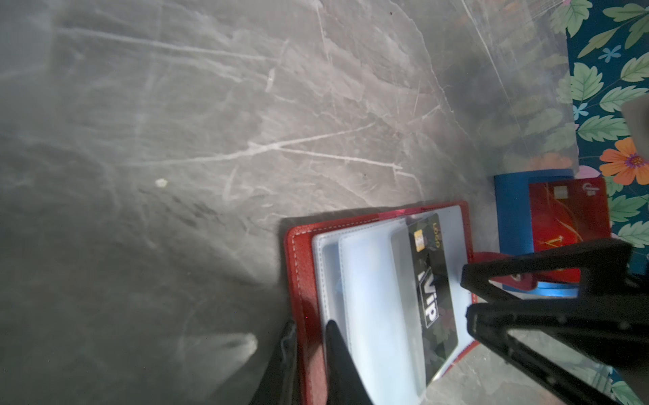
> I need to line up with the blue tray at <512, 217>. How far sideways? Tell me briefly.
Roughly 7.1 inches to the right.
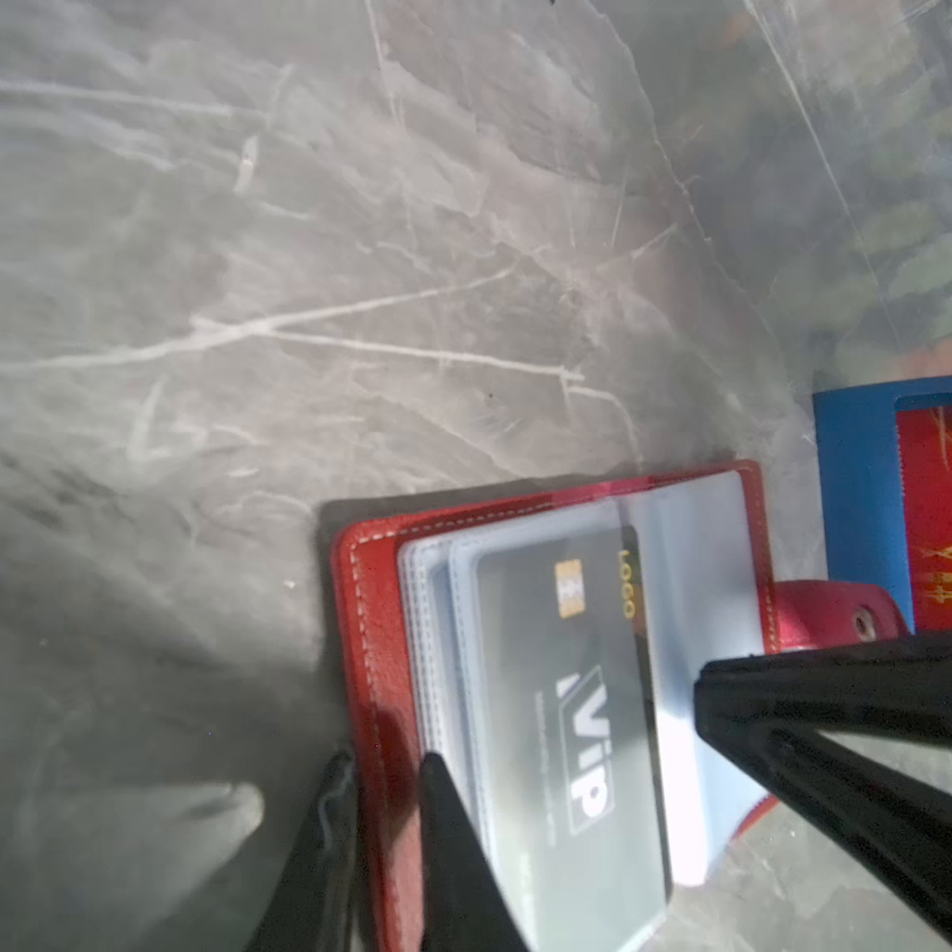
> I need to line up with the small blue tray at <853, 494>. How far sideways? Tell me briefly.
Roughly 7.0 inches to the right.
